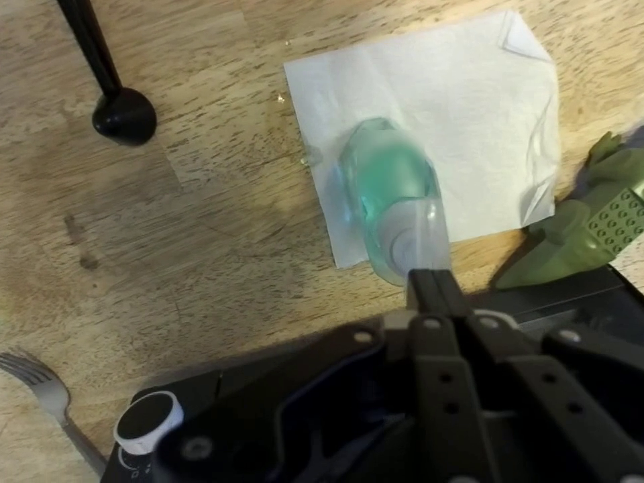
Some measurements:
I need the actual distance from the black scoop at column 124, row 115 to the fork at column 49, row 393, not the on-screen one. 0.243 m
I need the actual distance from the green toy dinosaur at column 610, row 207 to the point at column 596, row 462, not the on-screen one. 0.258 m
closer to camera: the fork at column 49, row 393 or the point at column 268, row 119? the point at column 268, row 119
